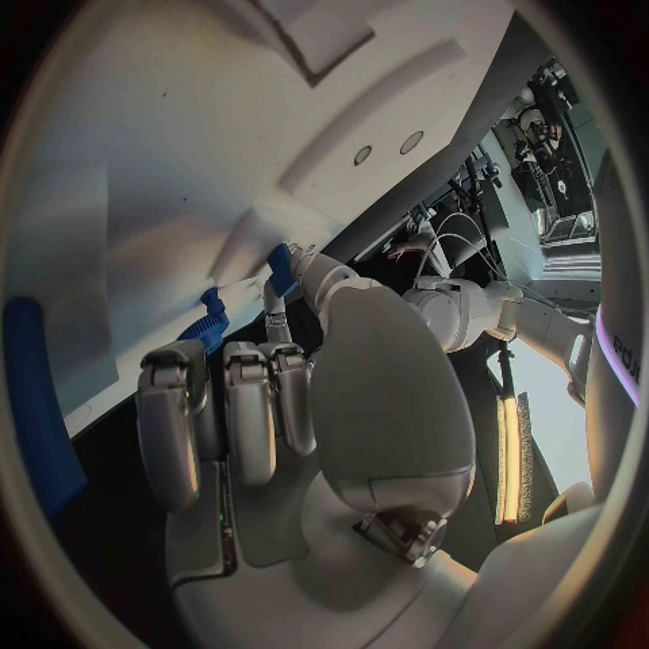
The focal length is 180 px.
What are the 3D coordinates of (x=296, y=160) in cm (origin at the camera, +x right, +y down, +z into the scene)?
(-1.1, -6.3, 7.3)

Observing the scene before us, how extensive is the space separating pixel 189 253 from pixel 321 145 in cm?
7.7

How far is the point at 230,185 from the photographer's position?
0.06m

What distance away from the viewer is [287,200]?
0.10 metres

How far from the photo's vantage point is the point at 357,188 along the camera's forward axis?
128mm

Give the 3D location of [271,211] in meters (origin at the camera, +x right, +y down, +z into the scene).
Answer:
(-0.027, -0.050, 0.092)

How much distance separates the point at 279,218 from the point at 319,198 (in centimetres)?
2.8

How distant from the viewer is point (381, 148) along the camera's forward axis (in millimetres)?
91

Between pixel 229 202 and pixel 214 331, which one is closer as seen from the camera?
pixel 229 202

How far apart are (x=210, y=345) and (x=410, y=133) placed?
21.7 cm

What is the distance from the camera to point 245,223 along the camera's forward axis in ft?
0.28

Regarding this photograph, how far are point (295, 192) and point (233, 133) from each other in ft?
0.15

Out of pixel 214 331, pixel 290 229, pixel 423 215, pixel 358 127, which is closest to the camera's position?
pixel 358 127

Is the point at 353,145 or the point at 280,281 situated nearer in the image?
the point at 353,145

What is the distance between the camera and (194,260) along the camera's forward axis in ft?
0.27

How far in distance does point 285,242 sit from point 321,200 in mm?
37

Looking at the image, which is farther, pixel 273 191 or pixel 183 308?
pixel 183 308

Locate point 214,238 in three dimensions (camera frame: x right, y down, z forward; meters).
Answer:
(-0.054, -0.035, 0.080)

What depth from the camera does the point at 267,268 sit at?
0.15m

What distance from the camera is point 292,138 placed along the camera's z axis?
60 mm

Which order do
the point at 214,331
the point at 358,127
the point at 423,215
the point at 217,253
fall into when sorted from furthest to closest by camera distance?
the point at 423,215, the point at 214,331, the point at 217,253, the point at 358,127

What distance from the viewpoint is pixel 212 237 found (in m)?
0.08

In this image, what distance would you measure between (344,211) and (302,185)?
0.08 m
